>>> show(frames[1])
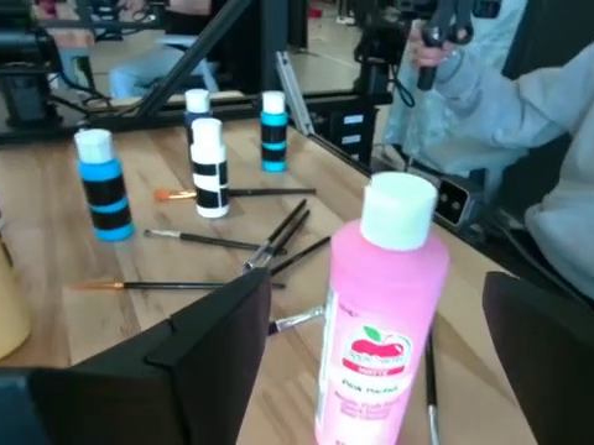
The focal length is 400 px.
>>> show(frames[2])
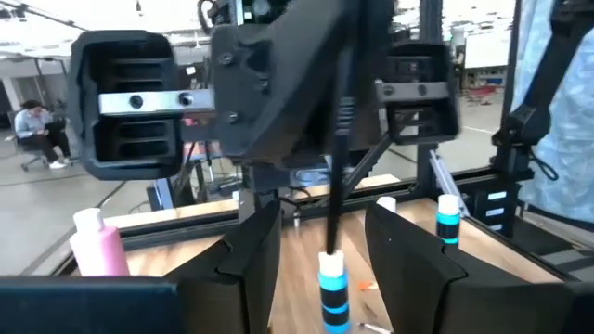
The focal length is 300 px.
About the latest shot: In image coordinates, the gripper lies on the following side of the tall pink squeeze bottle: right.
